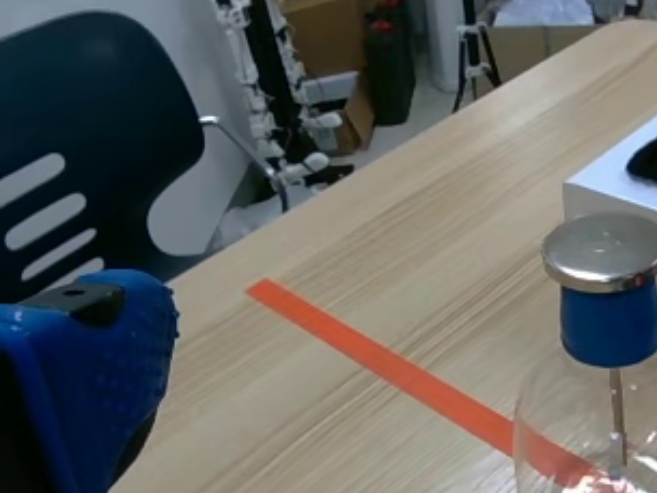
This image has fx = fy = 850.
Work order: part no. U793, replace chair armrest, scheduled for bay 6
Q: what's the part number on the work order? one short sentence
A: The part number is U793.
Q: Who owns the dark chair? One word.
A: Unknown
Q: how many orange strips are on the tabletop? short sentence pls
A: There is one orange strip on the tabletop.
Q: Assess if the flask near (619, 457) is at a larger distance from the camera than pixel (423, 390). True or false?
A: false
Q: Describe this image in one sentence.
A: A blue gripper tip reaches over a light wood-grain table with a strip of orange tape and a clear glass vessel with a blue and metal top, with a dark chair and some clutter behind.
